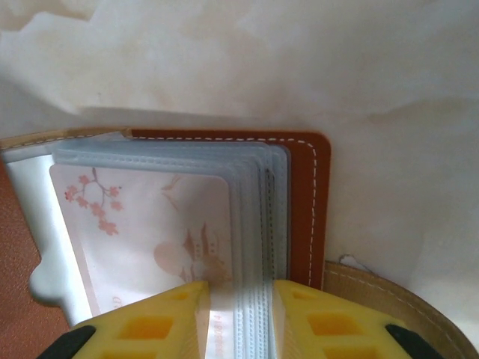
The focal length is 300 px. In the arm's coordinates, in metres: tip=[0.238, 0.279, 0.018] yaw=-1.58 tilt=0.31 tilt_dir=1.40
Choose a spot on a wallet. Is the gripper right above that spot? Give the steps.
Wallet: at (32, 324)
Spot straight below the gripper: (241, 293)
Gap right in the picture ≈ -0.073 m
Gap up in the picture ≈ -0.020 m
Picture right, in the arm's axes = (cos(yaw), sin(yaw)) = (cos(-1.58), sin(-1.58)) = (-0.009, -1.000)
Picture up, in the arm's axes = (-sin(yaw), cos(yaw)) = (1.000, -0.009)
Move = gap right × picture right + gap up × picture up = -0.073 × (-0.009, -1.000) + (-0.020) × (1.000, -0.009) = (-0.019, 0.073) m
Target = tip + move = (0.238, 0.279) + (-0.019, 0.073) = (0.219, 0.352) m
Distance to move = √((-0.019)² + 0.073²) = 0.075 m
Lined up (within 0.02 m)? 0.075 ≥ 0.02, so no
